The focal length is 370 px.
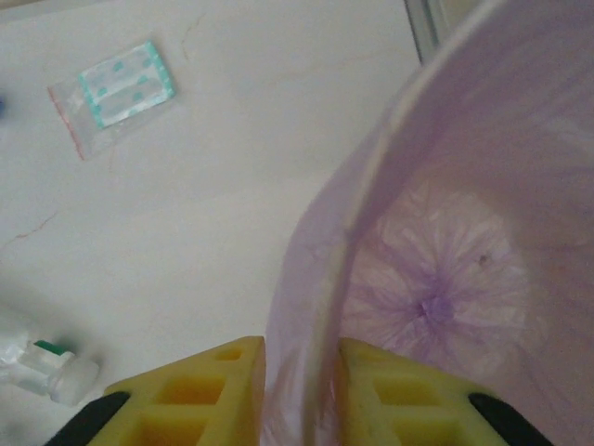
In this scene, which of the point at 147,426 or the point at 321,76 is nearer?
the point at 147,426

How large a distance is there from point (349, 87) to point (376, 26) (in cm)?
7.5

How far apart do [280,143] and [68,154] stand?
0.22 m

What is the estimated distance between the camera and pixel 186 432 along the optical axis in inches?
2.36

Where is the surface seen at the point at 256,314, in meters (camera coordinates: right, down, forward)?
(-0.039, 0.092, 0.368)

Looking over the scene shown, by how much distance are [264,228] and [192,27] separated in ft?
0.75

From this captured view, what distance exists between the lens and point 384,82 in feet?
1.27

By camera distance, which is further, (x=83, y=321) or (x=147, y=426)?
(x=83, y=321)

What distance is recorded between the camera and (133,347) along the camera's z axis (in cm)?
36.4

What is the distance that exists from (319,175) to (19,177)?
0.31 metres

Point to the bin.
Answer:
(367, 195)

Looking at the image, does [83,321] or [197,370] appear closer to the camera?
[197,370]

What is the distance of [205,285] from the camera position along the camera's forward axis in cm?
36.9

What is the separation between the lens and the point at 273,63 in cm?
38.6

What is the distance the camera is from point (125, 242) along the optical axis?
1.217 feet

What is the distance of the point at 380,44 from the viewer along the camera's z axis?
390 mm

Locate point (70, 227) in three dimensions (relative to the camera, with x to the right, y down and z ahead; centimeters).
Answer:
(-23.1, 0.4, 37.1)

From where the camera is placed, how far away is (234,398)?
0.06 m
